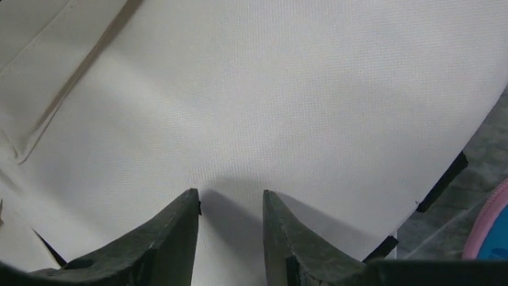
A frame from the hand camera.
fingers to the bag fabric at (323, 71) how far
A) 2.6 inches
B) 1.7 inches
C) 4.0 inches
A

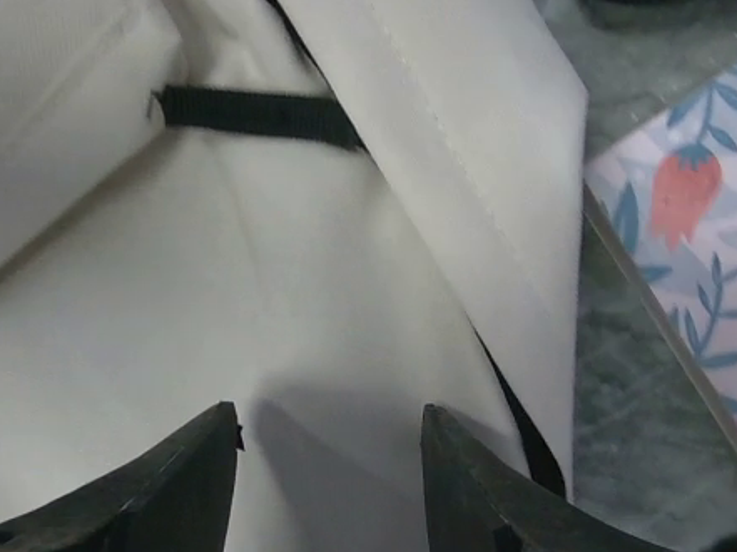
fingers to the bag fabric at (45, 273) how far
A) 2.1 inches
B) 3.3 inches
B

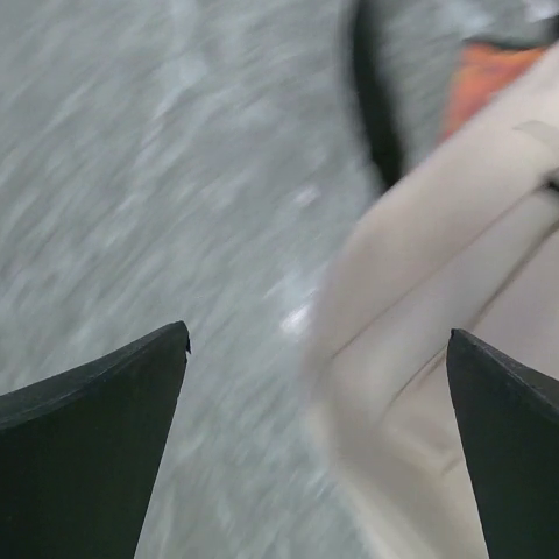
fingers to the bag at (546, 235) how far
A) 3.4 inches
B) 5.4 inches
B

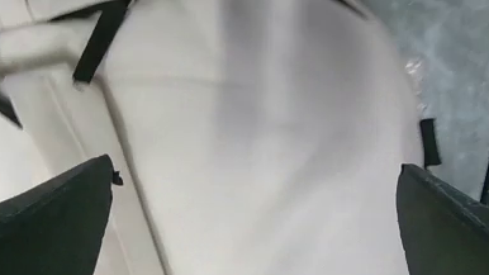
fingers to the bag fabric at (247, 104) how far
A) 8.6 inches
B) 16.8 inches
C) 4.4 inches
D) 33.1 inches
C

